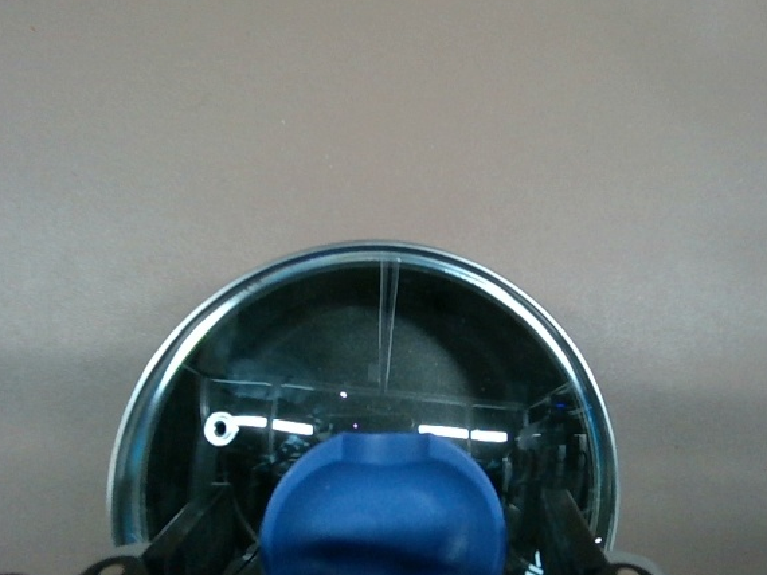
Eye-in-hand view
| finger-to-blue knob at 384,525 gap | 0.037 metres |
